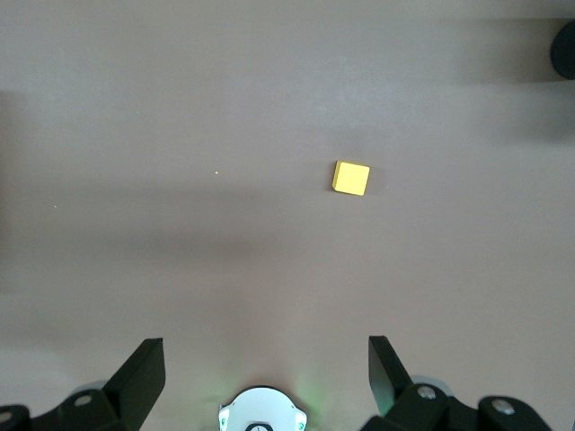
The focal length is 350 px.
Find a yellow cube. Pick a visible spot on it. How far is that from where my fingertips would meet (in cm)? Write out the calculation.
Where the fingertips would meet: pixel (266, 343), depth ≈ 16.4 cm
Yellow cube: pixel (350, 179), depth ≈ 58.5 cm
Ahead = object depth - fingertip depth = 58.5 - 16.4 = 42.1 cm
Right of the fingertips ≈ 11.3 cm
Down from the fingertips ≈ -12.3 cm
Straight-line distance = sqrt(ahead^2 + right^2 + down^2) = sqrt(42.1^2 + 11.3^2 + (-12.3)^2) = 45.3 cm
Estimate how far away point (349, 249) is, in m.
0.66
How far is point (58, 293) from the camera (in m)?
0.69
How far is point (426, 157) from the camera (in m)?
0.62
